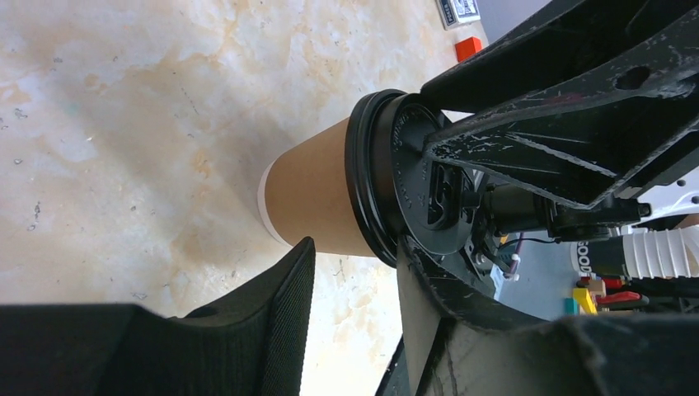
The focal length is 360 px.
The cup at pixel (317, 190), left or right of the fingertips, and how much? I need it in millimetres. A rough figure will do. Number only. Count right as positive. -17
